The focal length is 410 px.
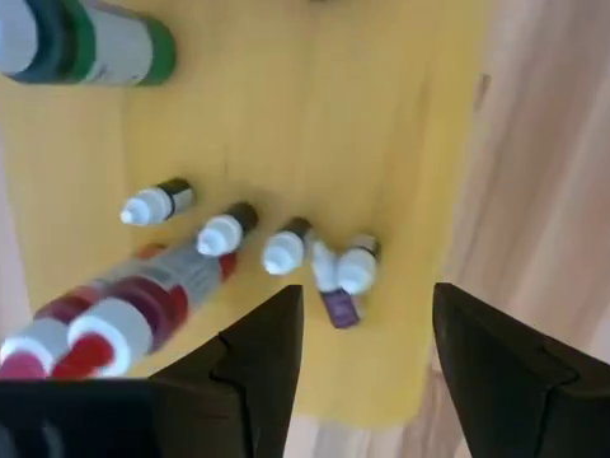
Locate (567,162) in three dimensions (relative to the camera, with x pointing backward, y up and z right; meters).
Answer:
(-0.185, 0.031, 0.124)

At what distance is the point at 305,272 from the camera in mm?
234

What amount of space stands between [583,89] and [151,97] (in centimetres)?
21.1

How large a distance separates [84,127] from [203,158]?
0.237 feet

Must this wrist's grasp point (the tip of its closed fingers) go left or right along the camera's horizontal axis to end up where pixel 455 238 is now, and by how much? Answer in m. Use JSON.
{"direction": "right", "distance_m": 0.061}

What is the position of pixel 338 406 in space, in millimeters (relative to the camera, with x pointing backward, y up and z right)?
(-260, -113, 22)

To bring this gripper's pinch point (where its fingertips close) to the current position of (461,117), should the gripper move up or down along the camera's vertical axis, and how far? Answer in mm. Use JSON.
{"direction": "up", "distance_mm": 73}

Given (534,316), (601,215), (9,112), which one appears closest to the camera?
(601,215)

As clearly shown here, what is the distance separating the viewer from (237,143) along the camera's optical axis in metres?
0.22

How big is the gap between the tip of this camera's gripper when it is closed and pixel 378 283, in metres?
0.12

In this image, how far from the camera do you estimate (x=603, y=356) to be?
8.27 inches

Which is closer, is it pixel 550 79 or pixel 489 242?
pixel 550 79

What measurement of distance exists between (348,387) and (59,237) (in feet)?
0.67

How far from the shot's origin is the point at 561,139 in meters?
0.18

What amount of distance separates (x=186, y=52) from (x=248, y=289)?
0.13m

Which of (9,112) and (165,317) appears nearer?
(165,317)

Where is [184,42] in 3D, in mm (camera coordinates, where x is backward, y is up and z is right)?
(-210, 93, -60)

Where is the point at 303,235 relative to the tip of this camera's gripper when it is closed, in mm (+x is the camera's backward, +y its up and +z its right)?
(-100, 17, -18)

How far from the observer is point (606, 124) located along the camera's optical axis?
17.6 centimetres

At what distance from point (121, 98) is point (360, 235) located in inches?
5.82

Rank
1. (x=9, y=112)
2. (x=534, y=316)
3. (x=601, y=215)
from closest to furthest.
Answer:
(x=601, y=215), (x=534, y=316), (x=9, y=112)

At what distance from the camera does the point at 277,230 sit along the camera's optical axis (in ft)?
0.72

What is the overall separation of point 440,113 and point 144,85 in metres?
0.15

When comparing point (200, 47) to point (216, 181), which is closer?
point (200, 47)

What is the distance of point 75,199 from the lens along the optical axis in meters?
0.26

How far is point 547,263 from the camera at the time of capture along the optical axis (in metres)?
0.20

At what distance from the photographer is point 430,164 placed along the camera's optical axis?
7.88 inches
